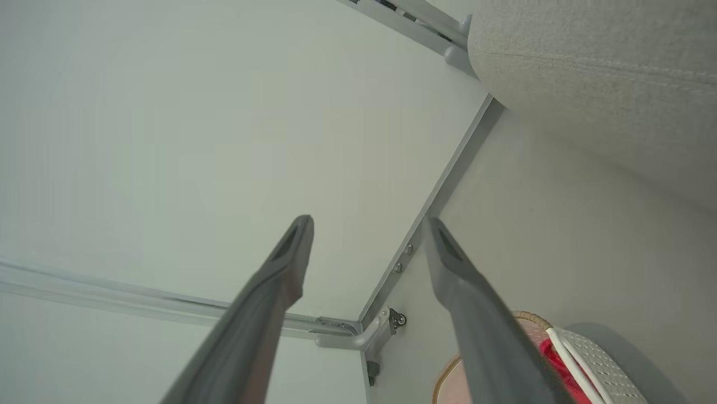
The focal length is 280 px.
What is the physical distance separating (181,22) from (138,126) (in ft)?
0.829

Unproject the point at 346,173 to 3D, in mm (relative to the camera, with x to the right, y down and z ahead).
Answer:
(-32, -76, 737)

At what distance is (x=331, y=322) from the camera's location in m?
0.997

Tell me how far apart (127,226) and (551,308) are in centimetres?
100.7

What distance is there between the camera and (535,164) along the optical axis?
1.912ft

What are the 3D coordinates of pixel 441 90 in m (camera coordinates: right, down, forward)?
(0.200, -0.268, 0.661)

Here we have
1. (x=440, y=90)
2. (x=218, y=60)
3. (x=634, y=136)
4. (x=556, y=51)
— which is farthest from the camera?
(x=440, y=90)

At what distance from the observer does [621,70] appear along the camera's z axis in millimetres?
169

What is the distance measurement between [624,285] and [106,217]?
1107 mm

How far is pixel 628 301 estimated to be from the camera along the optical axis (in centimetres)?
36.8

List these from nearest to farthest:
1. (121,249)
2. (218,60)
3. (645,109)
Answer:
(645,109)
(218,60)
(121,249)

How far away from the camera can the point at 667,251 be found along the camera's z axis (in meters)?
0.344

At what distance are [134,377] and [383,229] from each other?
0.728m

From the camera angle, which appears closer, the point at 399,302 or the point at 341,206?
the point at 341,206

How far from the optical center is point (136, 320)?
722mm

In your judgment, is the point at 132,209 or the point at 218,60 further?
the point at 132,209

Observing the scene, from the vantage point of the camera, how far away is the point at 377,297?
3.302 ft

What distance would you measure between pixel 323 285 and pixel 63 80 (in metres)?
0.834

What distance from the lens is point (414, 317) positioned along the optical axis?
83.0 centimetres

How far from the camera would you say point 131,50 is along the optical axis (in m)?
0.542

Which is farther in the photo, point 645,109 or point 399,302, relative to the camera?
point 399,302

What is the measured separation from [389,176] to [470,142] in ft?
0.783

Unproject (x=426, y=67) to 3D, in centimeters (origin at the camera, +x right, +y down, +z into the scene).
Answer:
(15.8, -31.0, 63.2)
